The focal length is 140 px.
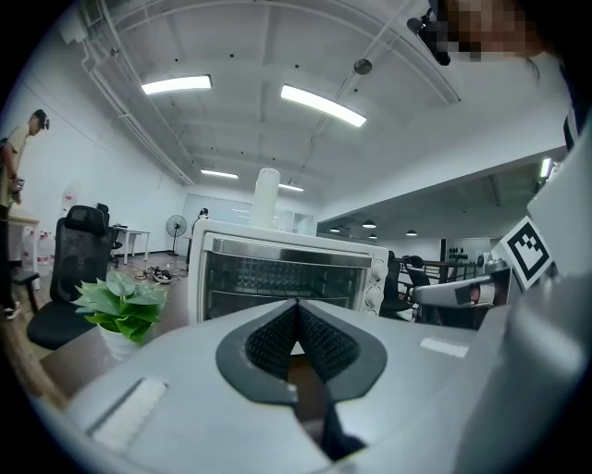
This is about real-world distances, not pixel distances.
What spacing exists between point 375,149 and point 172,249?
651.5cm

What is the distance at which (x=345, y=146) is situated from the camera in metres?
3.049

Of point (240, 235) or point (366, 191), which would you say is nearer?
point (240, 235)

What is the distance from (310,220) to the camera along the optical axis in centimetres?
539.5

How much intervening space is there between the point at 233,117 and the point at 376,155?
3.412 metres

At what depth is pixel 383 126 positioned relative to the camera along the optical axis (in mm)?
2161

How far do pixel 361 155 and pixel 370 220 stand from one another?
2.560 m

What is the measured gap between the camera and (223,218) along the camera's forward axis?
14.365 ft

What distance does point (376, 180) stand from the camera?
2854 mm

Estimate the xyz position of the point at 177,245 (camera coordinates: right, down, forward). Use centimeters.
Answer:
(-395.4, 40.3, 372.3)

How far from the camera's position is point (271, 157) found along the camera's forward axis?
3965 millimetres

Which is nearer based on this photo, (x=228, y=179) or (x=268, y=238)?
(x=268, y=238)

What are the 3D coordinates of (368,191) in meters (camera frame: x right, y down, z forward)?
(1.706, -1.026, 3.097)

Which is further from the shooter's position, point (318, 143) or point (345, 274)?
point (318, 143)

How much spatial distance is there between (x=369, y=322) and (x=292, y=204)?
5.243m

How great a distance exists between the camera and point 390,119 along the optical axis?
1.951 metres

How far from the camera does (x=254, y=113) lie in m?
2.396
